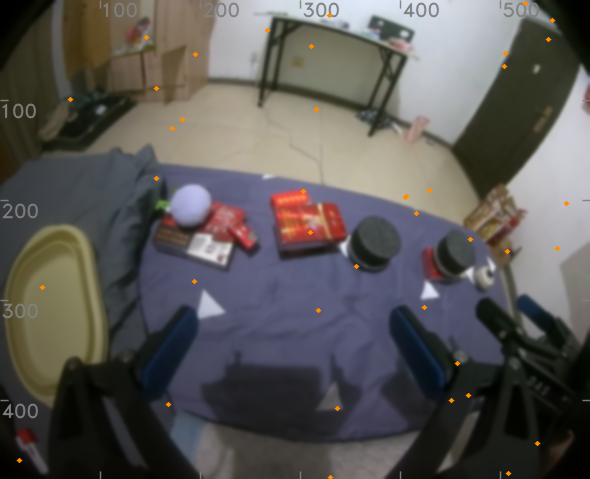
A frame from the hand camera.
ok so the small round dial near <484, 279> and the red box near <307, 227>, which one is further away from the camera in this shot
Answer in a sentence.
Between the small round dial near <484, 279> and the red box near <307, 227>, the greater distance from the camera belongs to the small round dial.
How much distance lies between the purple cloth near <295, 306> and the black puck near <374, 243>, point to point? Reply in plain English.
Straight-line distance, the purple cloth near <295, 306> to the black puck near <374, 243>: 0.129 m.
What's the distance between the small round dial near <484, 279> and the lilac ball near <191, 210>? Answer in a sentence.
The direct distance between the small round dial near <484, 279> and the lilac ball near <191, 210> works out to 0.523 m.
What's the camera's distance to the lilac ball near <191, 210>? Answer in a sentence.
The camera sees the lilac ball near <191, 210> at a depth of 0.257 m.
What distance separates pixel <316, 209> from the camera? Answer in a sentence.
Pixel <316, 209> appears at a camera distance of 0.294 m.
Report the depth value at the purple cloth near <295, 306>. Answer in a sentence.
The camera depth at the purple cloth near <295, 306> is 0.275 m.
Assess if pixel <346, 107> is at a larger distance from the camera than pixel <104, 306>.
Yep.
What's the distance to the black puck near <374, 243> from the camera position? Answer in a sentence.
Along the camera's viewing axis, the black puck near <374, 243> is 0.279 m out.
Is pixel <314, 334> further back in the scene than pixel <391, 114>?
Nope.
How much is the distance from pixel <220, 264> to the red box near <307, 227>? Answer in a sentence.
In the real scene, pixel <220, 264> and the red box near <307, 227> are separated by 0.117 m, point to point.
